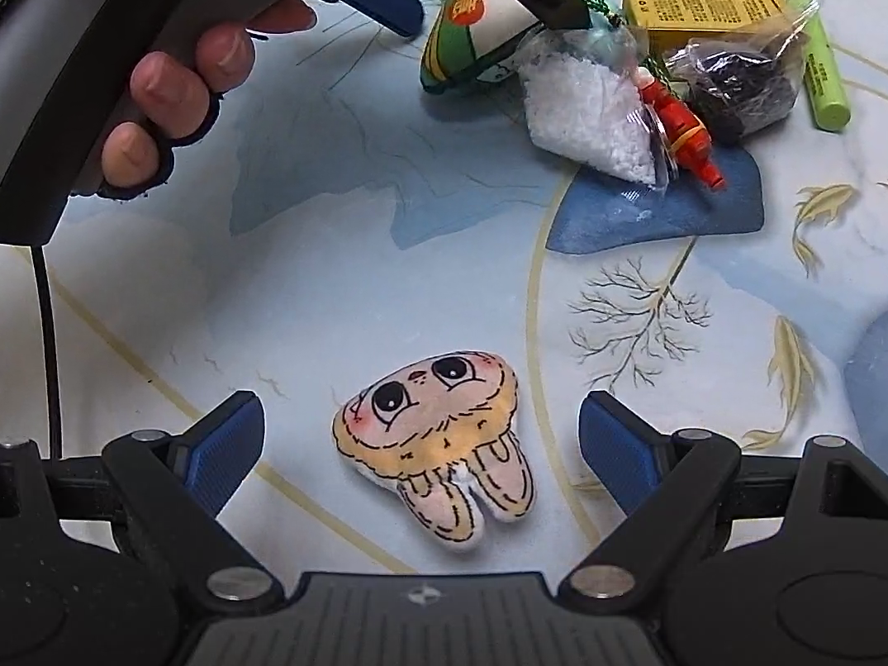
Input: To pick up the plush, how wide is it across?
Output: About 4.1 cm
Input: At what distance from the camera does the salt bag appear?
Output: About 21.1 cm
Input: need distance the salt bag @ (584, 108) to the plush @ (436, 446)
Output: About 12.9 cm
